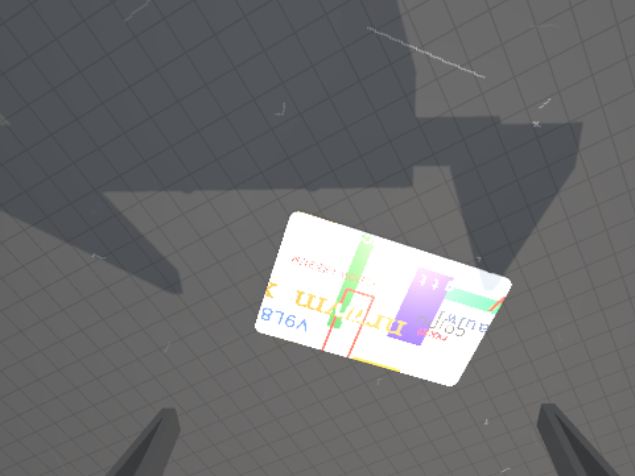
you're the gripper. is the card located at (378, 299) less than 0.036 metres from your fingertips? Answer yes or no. No
